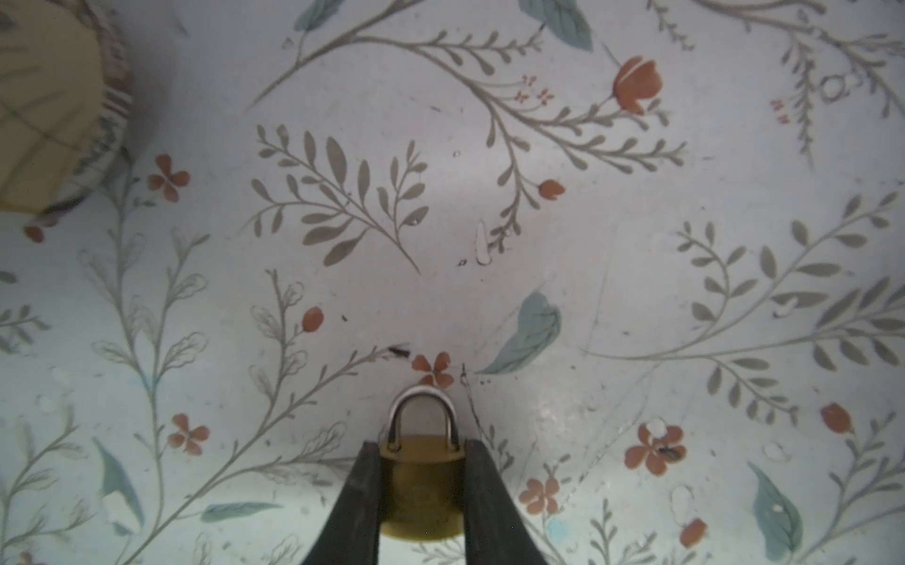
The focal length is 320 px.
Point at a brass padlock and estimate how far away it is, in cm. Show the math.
Position in the image: (422, 462)
Opposite edges: (381, 463), (464, 463)
Apparent size = 464 - 381 = 83 px
True size ~ 2.1 cm
Depth = focal length * true size / apparent size = 320 * 2.1 / 83 = 8.1 cm
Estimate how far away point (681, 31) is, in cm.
7.7
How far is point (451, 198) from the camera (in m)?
0.09
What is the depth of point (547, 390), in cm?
9.3
